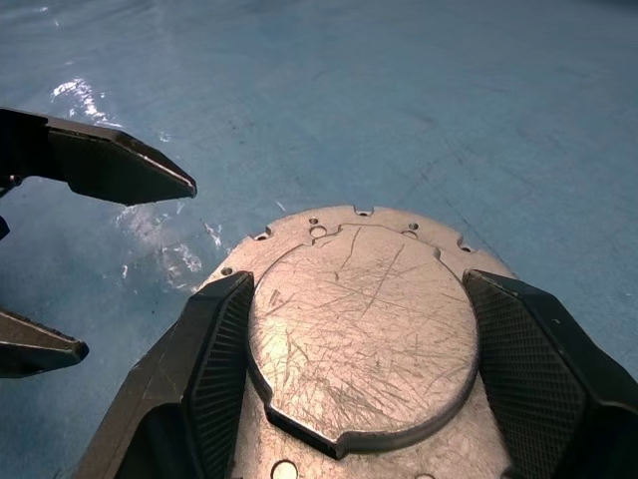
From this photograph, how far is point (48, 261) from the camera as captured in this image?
0.183m

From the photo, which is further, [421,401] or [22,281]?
[22,281]

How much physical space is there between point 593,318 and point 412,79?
0.202 m

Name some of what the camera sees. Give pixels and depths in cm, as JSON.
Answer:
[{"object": "lid", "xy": [361, 323], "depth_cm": 9.2}]

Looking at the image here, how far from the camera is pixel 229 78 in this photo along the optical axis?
293 millimetres

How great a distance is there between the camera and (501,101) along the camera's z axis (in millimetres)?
255

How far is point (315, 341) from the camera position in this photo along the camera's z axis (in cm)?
9.0

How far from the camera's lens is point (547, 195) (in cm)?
19.2

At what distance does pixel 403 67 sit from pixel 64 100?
0.822ft

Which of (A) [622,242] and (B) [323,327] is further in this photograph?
(A) [622,242]

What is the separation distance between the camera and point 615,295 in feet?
0.498

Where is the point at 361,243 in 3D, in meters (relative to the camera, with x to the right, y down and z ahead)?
(0.013, 0.001, 0.109)

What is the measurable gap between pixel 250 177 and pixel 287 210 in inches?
1.34

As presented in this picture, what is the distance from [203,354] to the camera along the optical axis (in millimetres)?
70

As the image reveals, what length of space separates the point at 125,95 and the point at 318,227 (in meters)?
0.235

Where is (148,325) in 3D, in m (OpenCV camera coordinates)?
(-0.066, 0.034, 0.157)

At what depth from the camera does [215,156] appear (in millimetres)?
230

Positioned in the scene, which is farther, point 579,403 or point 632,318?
point 632,318
